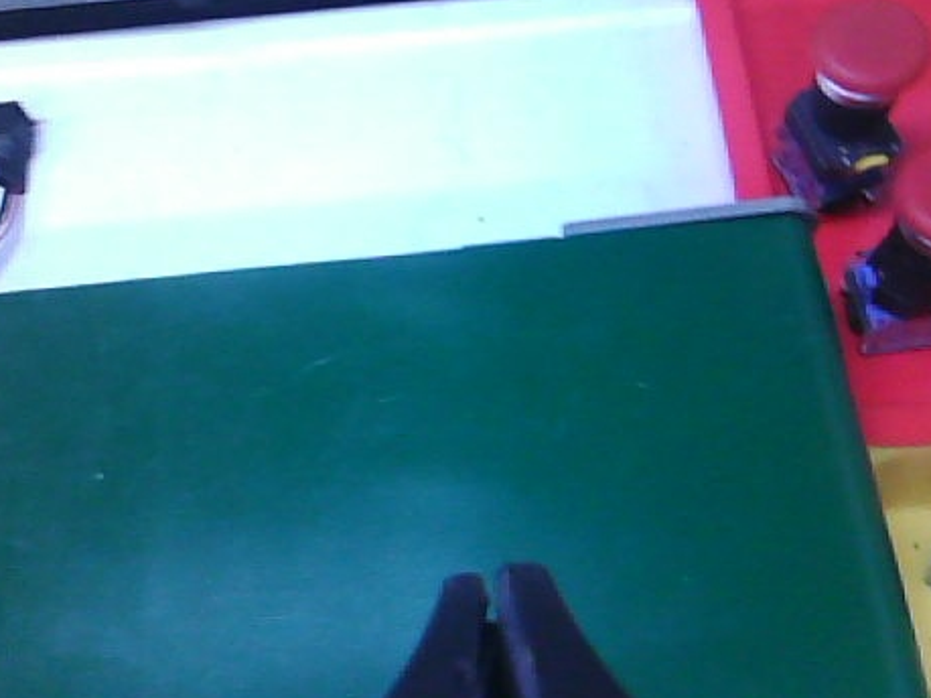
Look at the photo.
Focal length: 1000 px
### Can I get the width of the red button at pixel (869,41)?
Approx. 0.037 m.

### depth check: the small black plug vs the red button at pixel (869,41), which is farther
The small black plug.

